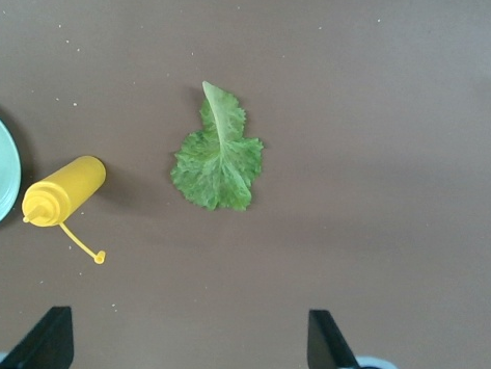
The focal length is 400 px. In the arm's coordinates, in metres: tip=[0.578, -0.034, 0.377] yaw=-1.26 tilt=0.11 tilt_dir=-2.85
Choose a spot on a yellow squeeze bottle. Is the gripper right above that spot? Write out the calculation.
Yellow squeeze bottle: pixel (55, 196)
Going straight down, the gripper lands at: (209, 154)
Offset right in the picture ≈ -0.150 m
Offset up in the picture ≈ -0.016 m
Picture right, in the arm's axes = (cos(yaw), sin(yaw)) = (cos(-1.26), sin(-1.26)) = (0.306, -0.952)
Picture up, in the arm's axes = (-sin(yaw), cos(yaw)) = (0.952, 0.306)
Move = offset right × picture right + offset up × picture up = -0.150 × (0.306, -0.952) + (-0.016) × (0.952, 0.306) = (-0.061, 0.138) m
Target = tip + move = (0.578, -0.034) + (-0.061, 0.138) = (0.517, 0.104) m
Length of the move = √((-0.061)² + 0.138²) = 0.151 m
Lined up (within 0.02 m)? 0.151 ≥ 0.02, so no
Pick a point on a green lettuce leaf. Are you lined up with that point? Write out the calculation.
Green lettuce leaf: pixel (219, 162)
Going straight down, the gripper lands at: (209, 154)
Offset right in the picture ≈ 0.012 m
Offset up in the picture ≈ -0.010 m
Picture right, in the arm's axes = (cos(yaw), sin(yaw)) = (cos(-1.26), sin(-1.26)) = (0.306, -0.952)
Picture up, in the arm's axes = (-sin(yaw), cos(yaw)) = (0.952, 0.306)
Move = offset right × picture right + offset up × picture up = 0.012 × (0.306, -0.952) + (-0.010) × (0.952, 0.306) = (-0.006, -0.014) m
Target = tip + move = (0.578, -0.034) + (-0.006, -0.014) = (0.572, -0.048) m
Length of the move = √((-0.006)² + (-0.014)²) = 0.015 m
Lined up (within 0.02 m)? 0.015 < 0.02, so yes
